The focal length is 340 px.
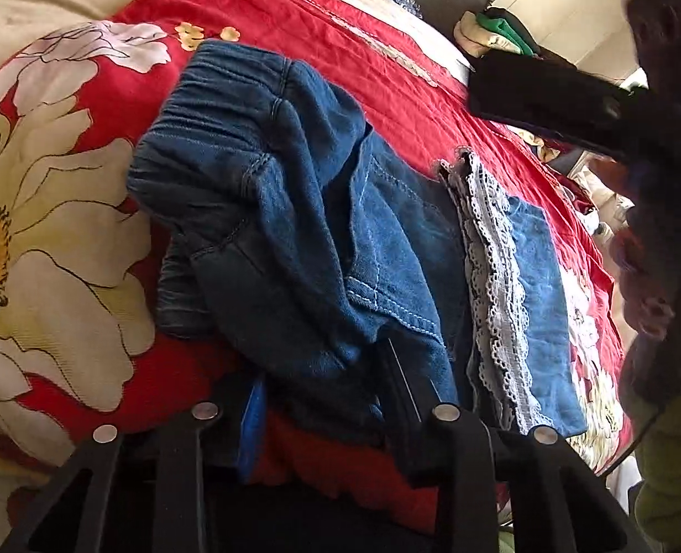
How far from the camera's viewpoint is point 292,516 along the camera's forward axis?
0.335ft

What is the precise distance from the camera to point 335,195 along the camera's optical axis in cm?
11.6

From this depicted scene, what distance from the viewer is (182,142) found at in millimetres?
79

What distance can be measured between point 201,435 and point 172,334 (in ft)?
0.13

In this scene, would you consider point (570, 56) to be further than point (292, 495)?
Yes

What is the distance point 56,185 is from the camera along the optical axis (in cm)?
8.4

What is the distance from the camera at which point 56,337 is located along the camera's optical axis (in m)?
0.07

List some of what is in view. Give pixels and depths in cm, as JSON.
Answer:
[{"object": "blue jeans", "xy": [285, 209], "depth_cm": 9.0}, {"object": "red bedspread", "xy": [273, 27], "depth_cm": 24.2}]

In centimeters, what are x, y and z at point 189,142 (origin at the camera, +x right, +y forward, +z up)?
(-4.1, 8.0, 3.6)

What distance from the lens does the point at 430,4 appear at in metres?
1.49

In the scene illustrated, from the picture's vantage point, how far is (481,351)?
168 millimetres

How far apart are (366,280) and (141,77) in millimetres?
147

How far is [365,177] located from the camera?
0.466 feet

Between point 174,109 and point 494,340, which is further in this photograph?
point 494,340

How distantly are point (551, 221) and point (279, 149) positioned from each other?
0.54m

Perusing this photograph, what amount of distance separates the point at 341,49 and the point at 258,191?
0.29 m

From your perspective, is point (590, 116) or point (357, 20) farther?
point (357, 20)

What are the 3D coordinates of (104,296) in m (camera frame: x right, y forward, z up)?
(-0.072, 0.085, -0.007)
